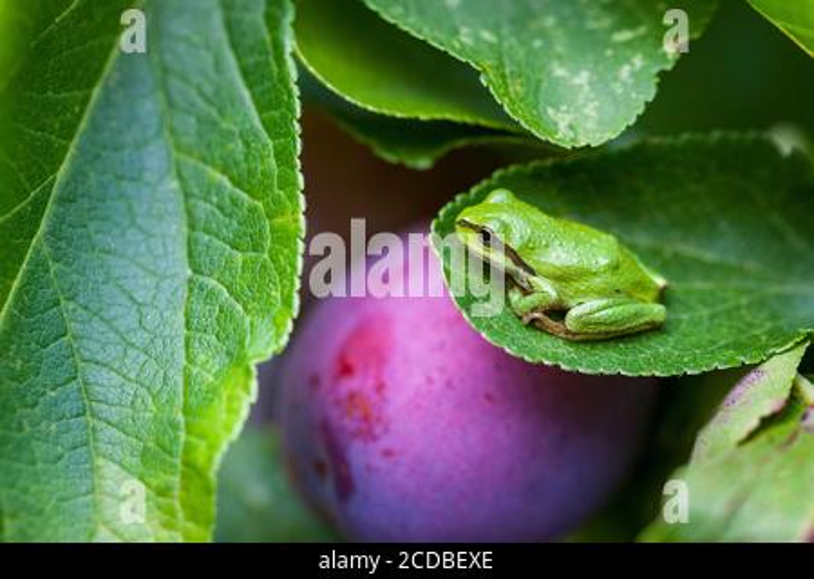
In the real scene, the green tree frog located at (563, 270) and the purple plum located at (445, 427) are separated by 2.4cm, point to point.
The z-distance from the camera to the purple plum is 22.5cm.
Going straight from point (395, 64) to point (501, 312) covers 3.6cm.
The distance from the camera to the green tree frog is 21.8cm.
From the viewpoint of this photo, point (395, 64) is 22.9cm away.
